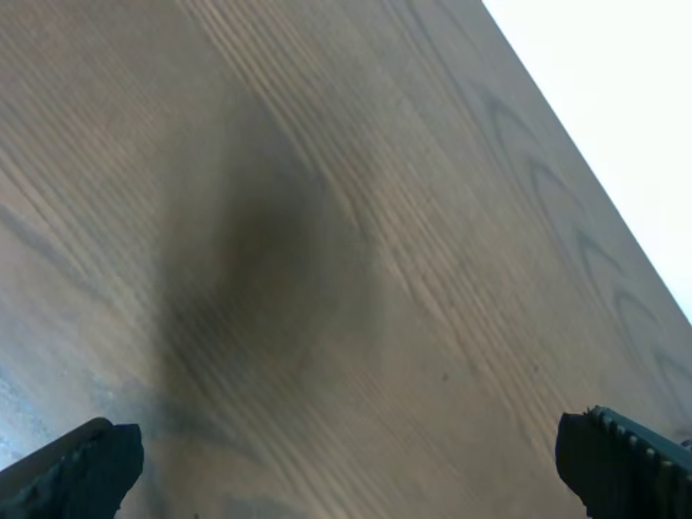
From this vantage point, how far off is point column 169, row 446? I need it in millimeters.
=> 294 millimeters
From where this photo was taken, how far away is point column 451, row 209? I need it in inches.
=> 17.7 inches
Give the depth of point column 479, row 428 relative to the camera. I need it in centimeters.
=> 42.4 centimeters
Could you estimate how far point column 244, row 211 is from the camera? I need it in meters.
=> 0.347 meters
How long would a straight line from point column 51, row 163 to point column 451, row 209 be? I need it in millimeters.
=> 328 millimeters
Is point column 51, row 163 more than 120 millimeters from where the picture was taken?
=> yes
